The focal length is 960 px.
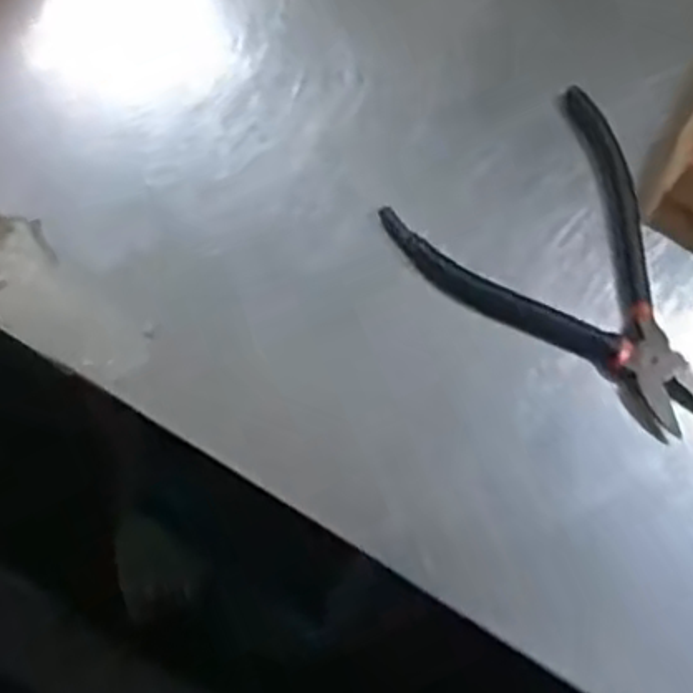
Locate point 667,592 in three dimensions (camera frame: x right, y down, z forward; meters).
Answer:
(0.123, 0.093, 0.368)

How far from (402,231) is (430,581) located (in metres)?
0.14

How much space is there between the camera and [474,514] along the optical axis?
0.38m

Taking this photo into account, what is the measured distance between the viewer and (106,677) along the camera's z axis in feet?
1.85

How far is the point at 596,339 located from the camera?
387mm

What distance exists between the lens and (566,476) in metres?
0.38

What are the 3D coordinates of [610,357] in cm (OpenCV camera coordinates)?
(10.8, 0.4, 38.6)

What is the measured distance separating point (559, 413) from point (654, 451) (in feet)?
0.13

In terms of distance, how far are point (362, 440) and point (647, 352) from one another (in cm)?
12.0

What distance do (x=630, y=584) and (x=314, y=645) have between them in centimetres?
47.8

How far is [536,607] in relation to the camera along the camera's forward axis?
368 mm

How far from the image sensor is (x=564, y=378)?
0.39 metres

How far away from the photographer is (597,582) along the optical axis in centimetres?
37.0

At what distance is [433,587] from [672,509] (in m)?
0.10

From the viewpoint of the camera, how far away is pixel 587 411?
38.7 centimetres

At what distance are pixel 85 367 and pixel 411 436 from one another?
0.449 feet

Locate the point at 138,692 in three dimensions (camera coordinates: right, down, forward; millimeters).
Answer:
(-114, 190, 567)

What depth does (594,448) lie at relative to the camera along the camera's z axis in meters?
0.38
